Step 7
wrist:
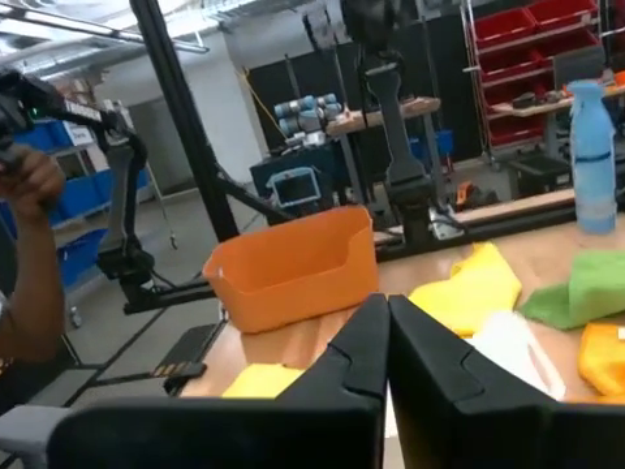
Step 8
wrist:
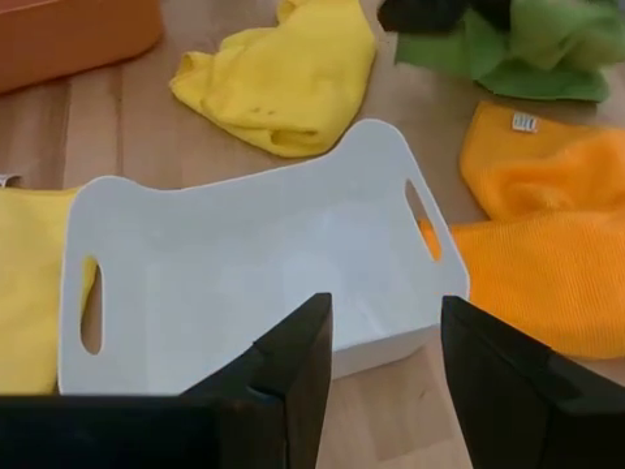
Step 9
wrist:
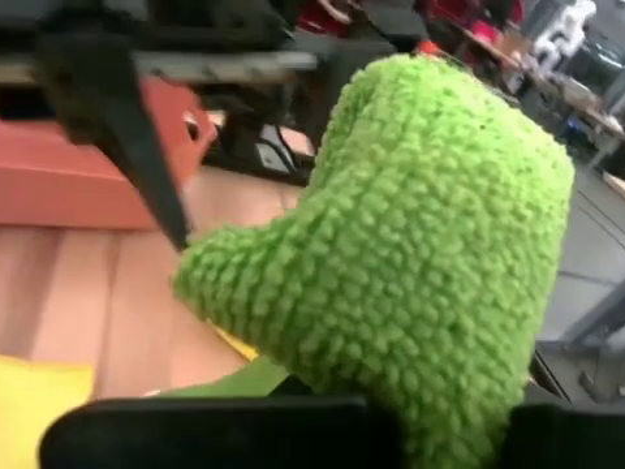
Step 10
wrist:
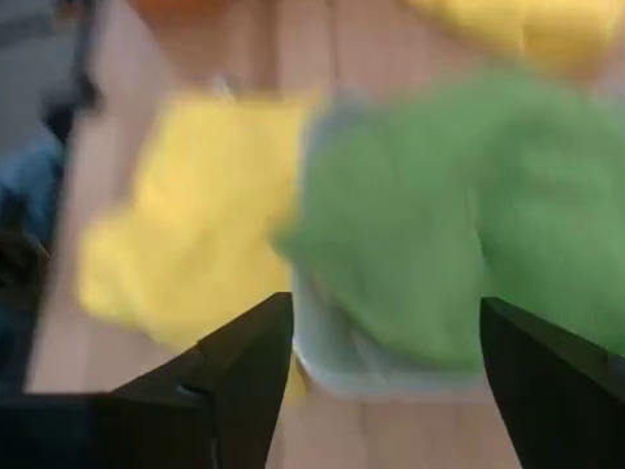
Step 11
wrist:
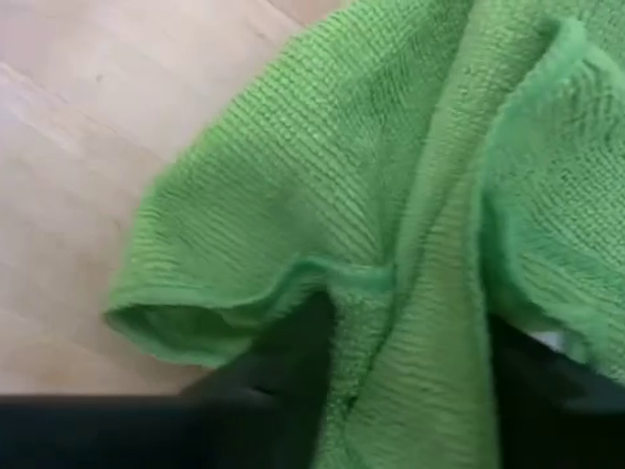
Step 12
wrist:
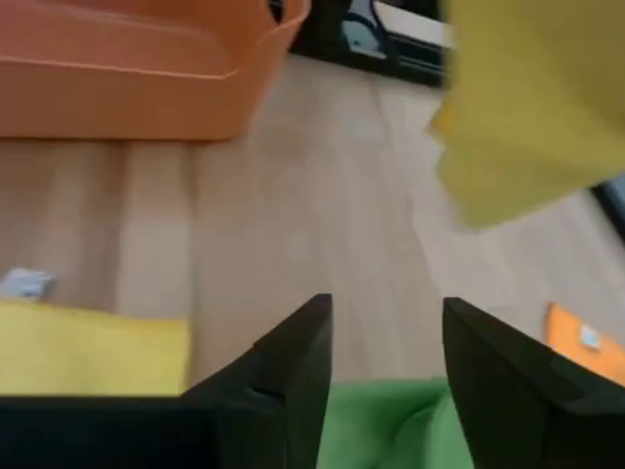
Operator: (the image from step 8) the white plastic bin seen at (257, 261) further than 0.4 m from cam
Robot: no
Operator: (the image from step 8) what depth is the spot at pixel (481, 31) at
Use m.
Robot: It's about 0.30 m away.
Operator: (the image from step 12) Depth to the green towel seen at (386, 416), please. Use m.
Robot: Around 0.21 m.
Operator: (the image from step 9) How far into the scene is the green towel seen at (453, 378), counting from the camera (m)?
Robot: About 0.06 m.
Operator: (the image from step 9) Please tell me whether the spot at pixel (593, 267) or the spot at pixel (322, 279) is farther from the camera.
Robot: The spot at pixel (593, 267) lies farther out.
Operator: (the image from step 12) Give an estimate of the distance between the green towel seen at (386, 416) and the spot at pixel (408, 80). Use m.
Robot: Looks like 0.42 m.
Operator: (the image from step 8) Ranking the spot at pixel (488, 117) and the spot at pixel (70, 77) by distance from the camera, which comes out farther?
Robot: I think the spot at pixel (70, 77).
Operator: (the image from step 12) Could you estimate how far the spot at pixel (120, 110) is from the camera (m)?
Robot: Somewhere near 0.29 m.
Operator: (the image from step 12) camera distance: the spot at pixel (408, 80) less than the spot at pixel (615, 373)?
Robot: no
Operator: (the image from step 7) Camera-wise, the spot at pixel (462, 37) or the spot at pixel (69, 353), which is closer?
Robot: That's the spot at pixel (69, 353).
